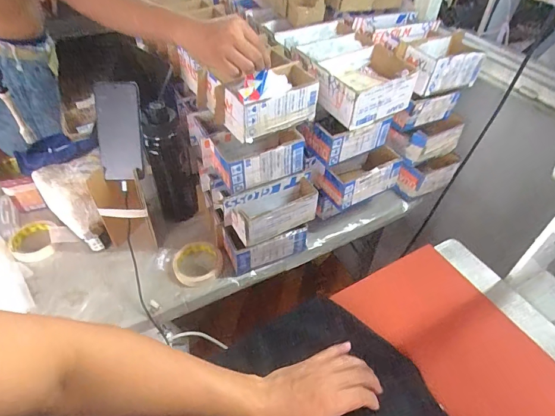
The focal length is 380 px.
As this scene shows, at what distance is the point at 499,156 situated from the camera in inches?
34.37

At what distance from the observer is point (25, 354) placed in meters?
0.279

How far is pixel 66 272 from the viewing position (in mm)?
775

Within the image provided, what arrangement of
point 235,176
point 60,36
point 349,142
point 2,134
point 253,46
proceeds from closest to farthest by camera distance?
point 253,46, point 235,176, point 349,142, point 2,134, point 60,36

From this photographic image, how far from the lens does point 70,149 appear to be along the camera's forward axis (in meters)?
0.843

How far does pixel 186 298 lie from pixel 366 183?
1.383 feet

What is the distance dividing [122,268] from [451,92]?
2.578 feet

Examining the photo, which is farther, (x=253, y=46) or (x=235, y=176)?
(x=235, y=176)

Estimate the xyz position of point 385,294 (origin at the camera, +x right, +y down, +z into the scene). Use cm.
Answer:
(16.5, 13.2, 57.2)

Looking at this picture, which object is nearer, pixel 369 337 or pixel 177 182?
pixel 369 337

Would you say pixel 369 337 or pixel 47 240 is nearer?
pixel 369 337

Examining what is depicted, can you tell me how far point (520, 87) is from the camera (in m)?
0.767

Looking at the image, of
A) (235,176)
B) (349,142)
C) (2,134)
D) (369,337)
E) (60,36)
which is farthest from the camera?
(60,36)

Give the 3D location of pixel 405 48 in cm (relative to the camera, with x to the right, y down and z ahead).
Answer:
(25.9, -32.3, 76.1)

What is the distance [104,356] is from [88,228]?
527 mm

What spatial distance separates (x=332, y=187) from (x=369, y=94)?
0.629ft

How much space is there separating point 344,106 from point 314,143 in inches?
3.84

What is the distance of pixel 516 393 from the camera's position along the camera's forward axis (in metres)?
0.491

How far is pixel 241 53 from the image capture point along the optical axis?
569 millimetres

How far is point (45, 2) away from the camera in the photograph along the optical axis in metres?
1.084

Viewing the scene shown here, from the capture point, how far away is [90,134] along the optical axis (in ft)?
2.886

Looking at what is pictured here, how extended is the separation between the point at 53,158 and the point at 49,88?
1.295 ft

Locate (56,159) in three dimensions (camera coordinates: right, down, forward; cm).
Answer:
(-48.7, -10.6, 83.0)
